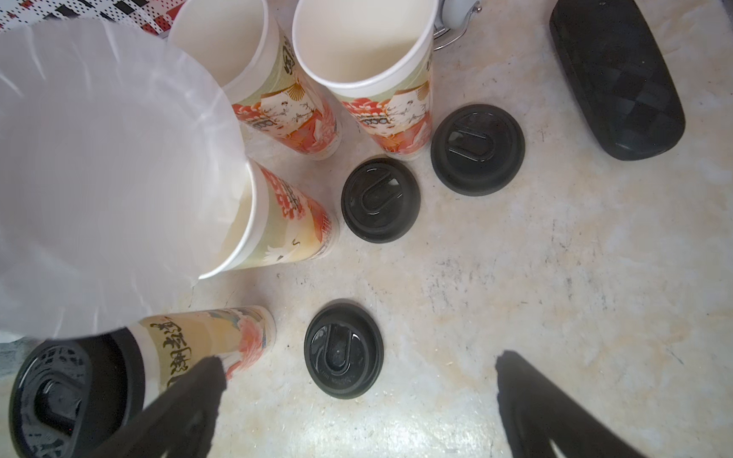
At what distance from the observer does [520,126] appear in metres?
0.29

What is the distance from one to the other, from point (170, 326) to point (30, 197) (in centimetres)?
16.8

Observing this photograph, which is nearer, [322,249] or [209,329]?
[209,329]

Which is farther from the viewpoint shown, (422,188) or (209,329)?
(422,188)

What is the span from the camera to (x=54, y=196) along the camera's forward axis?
85 millimetres

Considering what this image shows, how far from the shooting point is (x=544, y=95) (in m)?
0.29

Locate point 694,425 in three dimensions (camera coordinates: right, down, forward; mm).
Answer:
(255, 143, 238)

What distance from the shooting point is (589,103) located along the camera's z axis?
257mm

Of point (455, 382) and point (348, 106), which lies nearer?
point (348, 106)

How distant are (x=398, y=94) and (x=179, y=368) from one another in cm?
24.0

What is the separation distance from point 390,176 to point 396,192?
0.060 feet

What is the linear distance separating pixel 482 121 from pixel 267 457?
1.357ft

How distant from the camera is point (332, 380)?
0.984ft

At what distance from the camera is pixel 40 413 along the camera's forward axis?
171 mm

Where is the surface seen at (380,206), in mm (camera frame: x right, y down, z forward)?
(14, -23, 305)

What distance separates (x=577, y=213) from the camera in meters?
0.27

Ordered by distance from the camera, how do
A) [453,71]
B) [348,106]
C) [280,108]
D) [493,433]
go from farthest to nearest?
1. [453,71]
2. [493,433]
3. [280,108]
4. [348,106]

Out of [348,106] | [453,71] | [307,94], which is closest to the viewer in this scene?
[348,106]

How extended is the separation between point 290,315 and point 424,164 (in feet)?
0.74

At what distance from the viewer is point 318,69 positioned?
17.8cm

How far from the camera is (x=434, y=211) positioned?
0.31 m

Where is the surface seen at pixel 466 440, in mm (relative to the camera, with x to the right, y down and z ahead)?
(93, 184, 279)

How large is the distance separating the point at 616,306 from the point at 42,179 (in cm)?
36.8
